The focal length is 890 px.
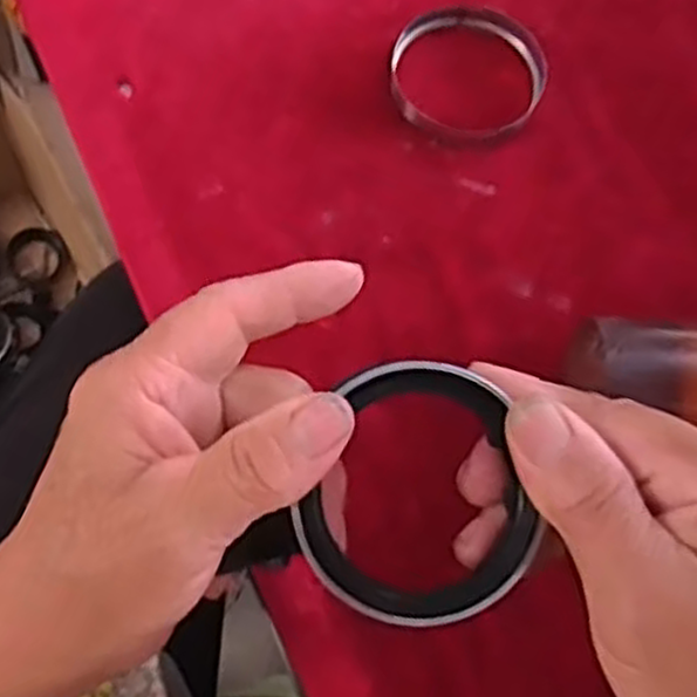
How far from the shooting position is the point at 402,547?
0.348 metres

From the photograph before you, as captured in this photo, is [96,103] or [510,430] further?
[96,103]

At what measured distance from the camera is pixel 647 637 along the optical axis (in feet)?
0.727

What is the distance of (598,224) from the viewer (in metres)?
0.402

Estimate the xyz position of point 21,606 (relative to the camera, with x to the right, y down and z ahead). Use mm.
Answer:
(-88, 69, 240)

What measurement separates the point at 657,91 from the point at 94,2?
0.913 feet

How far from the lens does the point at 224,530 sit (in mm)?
234

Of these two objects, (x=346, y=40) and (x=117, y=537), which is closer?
(x=117, y=537)

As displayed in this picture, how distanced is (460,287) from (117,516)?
202 mm

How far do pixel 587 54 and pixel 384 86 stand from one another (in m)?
0.103

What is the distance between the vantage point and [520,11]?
0.439m

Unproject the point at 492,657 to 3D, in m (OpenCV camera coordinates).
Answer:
(0.051, 0.111, 0.332)

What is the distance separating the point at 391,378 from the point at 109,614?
0.097 metres

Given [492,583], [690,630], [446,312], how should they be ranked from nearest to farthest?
[690,630] → [492,583] → [446,312]

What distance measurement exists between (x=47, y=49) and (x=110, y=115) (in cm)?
5.0

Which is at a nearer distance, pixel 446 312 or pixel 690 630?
pixel 690 630

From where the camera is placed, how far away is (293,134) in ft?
1.336

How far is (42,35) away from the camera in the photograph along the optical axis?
1.342 ft

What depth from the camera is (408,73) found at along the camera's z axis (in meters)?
0.418

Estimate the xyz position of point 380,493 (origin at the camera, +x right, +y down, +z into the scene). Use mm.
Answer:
(12, 56, 351)

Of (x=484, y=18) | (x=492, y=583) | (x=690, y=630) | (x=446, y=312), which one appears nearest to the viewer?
(x=690, y=630)

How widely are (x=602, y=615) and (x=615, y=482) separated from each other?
0.033 metres

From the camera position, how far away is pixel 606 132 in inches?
16.42
